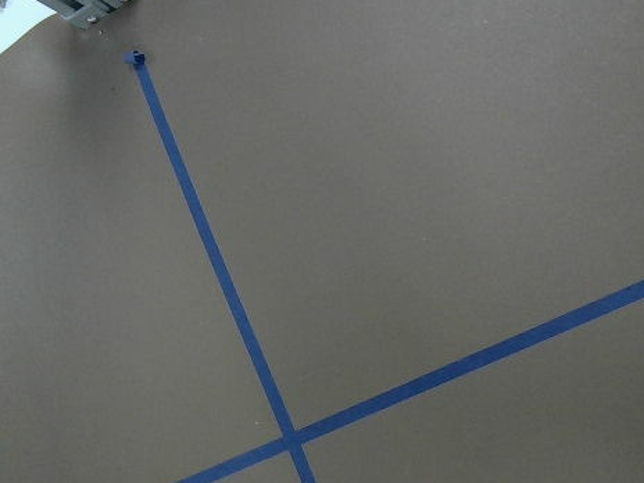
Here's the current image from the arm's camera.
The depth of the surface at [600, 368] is 39.8 cm.
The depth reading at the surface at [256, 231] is 48.1 cm.
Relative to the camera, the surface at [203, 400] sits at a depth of 48.7 cm.
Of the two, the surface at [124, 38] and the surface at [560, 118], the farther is the surface at [124, 38].
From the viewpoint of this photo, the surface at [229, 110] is 49.5 cm away.
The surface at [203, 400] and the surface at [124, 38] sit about 29.9 cm from each other.
